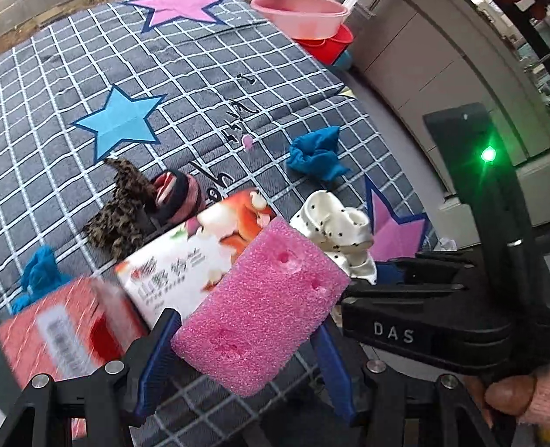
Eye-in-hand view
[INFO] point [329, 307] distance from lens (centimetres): 10.2
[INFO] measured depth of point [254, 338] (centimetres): 9.5
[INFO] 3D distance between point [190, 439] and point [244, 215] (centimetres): 24.3
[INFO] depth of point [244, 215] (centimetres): 24.1
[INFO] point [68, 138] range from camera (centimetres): 25.7
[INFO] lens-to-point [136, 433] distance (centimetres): 18.9
